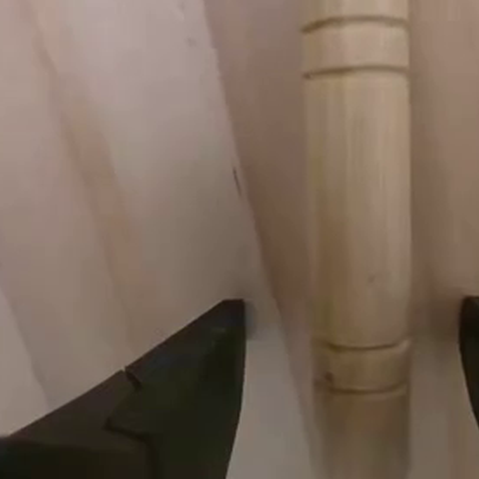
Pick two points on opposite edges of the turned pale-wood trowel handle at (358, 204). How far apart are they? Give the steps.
Actual size ≈ 1.6 cm
Edges: (311, 205), (408, 204)
Apparent size = √((408 - 311)² + (205 - 204)²) = 97 px
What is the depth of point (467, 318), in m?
0.103
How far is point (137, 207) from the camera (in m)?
0.105
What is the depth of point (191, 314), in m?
0.110
